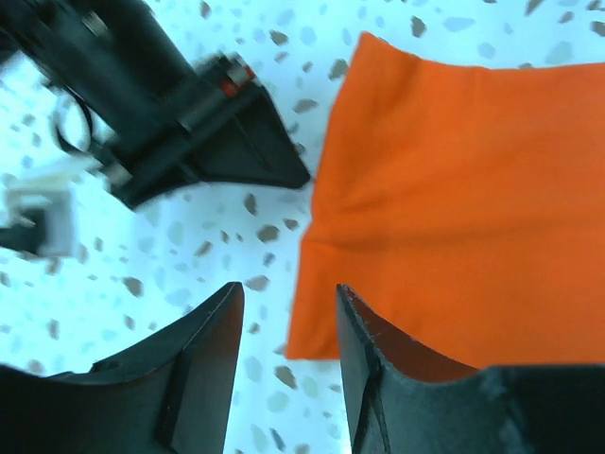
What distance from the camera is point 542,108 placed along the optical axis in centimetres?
22.6

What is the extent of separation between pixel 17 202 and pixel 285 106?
0.674ft

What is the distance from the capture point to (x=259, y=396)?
11.04 inches

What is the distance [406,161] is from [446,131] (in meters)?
0.032

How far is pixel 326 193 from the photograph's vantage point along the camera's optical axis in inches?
9.67

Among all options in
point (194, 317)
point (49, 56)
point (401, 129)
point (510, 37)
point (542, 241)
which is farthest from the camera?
point (510, 37)

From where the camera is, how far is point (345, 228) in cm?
24.5

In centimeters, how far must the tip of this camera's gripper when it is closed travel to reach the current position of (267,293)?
14.8

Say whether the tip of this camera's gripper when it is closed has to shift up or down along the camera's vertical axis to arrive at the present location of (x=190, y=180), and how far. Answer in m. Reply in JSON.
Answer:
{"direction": "up", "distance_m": 0.053}

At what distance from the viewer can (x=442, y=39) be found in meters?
0.282

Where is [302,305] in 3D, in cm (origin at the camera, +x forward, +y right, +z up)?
(24.6, -0.4, -5.0)

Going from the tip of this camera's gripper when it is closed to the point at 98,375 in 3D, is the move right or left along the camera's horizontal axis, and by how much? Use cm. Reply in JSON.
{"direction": "left", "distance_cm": 2.8}

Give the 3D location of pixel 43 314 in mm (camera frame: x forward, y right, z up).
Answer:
(358, -261, -83)

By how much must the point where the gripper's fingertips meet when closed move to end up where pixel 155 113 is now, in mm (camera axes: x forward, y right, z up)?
(31, -67, 81)

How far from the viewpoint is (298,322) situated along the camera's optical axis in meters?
0.244

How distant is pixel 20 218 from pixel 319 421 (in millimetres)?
224

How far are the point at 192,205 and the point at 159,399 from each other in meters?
0.279

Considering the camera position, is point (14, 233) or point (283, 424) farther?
point (283, 424)

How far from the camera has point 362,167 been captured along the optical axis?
0.802ft

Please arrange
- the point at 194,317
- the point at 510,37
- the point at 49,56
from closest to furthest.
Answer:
the point at 194,317 → the point at 49,56 → the point at 510,37

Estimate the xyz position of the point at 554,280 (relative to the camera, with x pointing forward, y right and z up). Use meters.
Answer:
(0.210, 0.142, -0.029)

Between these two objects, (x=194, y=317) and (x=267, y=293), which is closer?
(x=194, y=317)

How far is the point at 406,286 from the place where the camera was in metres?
0.233

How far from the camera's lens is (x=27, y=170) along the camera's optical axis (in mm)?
397

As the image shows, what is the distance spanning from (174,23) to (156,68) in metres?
0.233

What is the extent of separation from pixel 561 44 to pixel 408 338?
0.274 metres

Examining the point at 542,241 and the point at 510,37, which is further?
the point at 510,37
